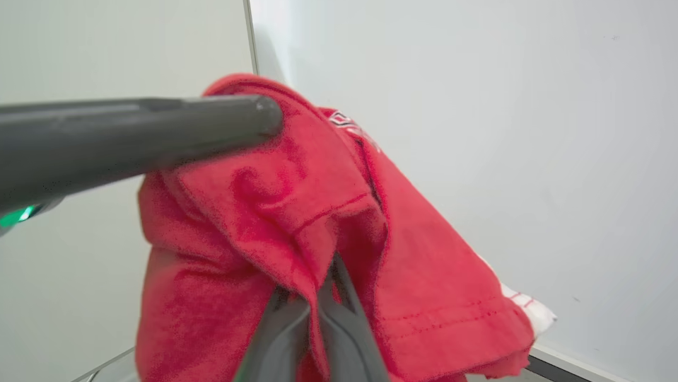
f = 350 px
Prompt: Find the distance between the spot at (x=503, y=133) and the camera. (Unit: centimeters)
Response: 54.9 centimeters

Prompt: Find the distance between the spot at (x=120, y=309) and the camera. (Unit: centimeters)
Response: 65.5 centimeters

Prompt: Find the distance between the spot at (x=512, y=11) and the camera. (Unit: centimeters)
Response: 50.3 centimeters

